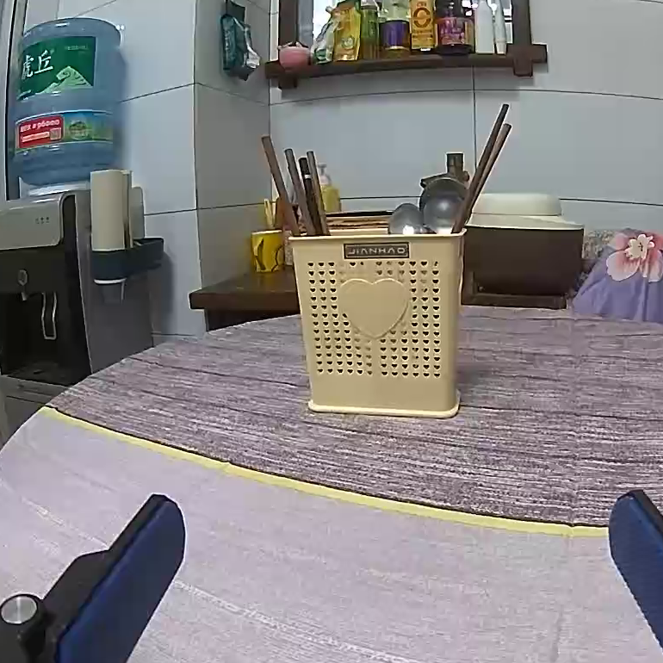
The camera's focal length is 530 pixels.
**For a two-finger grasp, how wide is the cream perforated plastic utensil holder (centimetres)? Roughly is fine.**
approx. 13 centimeters

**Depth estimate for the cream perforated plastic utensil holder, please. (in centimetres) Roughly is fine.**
approx. 43 centimeters

